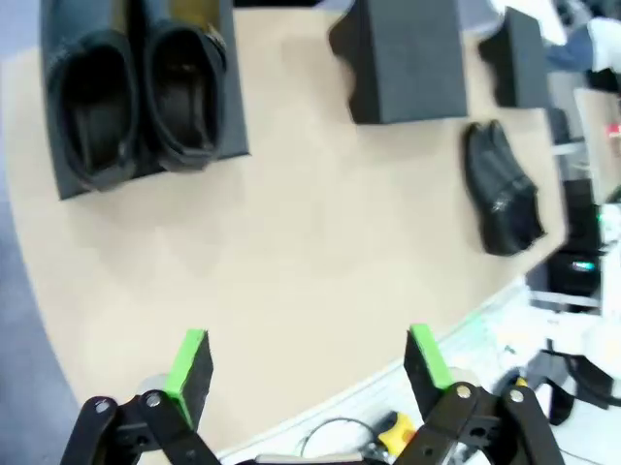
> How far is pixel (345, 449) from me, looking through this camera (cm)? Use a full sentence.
Relative to the camera, pixel (345, 449) sits at a depth of 67.4 centimeters.
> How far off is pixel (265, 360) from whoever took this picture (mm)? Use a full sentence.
Pixel (265, 360) sits 451 millimeters from the camera.
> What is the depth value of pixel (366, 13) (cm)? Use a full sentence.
Relative to the camera, pixel (366, 13) sits at a depth of 41.1 centimeters.
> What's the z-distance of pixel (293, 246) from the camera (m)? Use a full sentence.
Looking through the camera, pixel (293, 246) is about 0.470 meters away.
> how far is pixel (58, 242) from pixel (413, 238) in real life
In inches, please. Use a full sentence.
The real-world distance between pixel (413, 238) and pixel (58, 242) is approximately 20.4 inches.
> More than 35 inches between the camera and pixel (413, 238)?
No.
